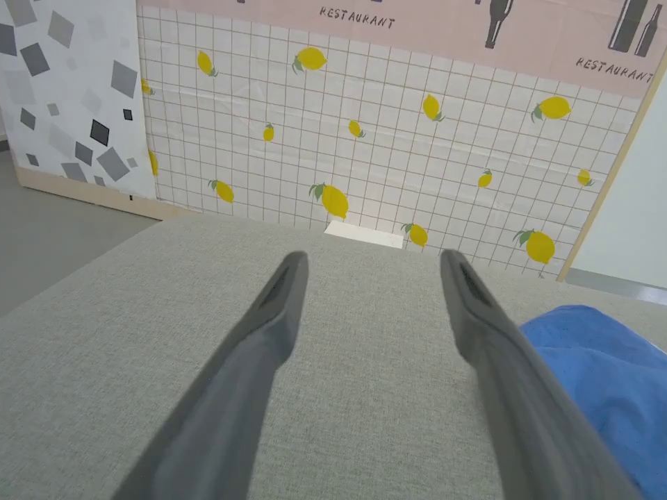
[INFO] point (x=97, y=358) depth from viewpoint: 263 mm.
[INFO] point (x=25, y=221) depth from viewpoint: 1091 mm.
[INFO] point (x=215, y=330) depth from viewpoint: 292 mm.
